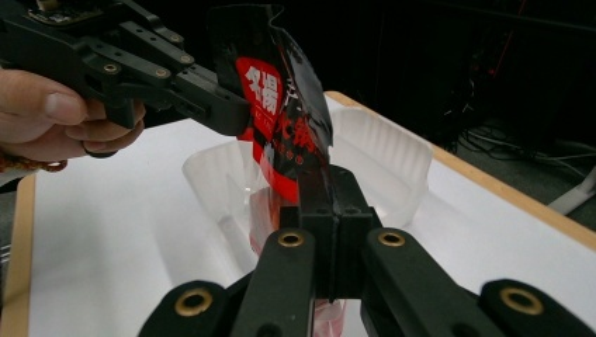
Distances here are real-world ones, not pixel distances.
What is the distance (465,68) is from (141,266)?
1694 millimetres

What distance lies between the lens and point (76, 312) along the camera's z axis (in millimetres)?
272

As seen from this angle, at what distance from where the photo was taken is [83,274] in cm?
30.1

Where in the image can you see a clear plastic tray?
[383, 159]

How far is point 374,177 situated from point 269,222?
0.956 feet

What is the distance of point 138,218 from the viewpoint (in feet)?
1.19

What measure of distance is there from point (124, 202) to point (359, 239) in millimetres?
384

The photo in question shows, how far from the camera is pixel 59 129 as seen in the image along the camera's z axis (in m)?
0.20

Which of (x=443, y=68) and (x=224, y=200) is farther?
(x=443, y=68)

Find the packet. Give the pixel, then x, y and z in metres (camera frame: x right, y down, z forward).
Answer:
[281, 120], at (-0.005, -0.017, 0.103)

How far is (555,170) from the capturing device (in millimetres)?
1514

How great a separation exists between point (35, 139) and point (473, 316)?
0.26 meters

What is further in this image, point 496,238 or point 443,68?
point 443,68

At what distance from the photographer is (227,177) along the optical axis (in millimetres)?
344

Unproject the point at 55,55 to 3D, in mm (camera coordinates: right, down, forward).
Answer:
(-117, -55, 146)

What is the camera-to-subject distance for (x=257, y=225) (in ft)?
0.47

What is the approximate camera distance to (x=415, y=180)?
1.146ft

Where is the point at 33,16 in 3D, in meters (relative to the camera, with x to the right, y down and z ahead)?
(-0.130, -0.076, 0.150)

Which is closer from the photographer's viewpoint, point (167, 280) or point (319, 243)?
point (319, 243)
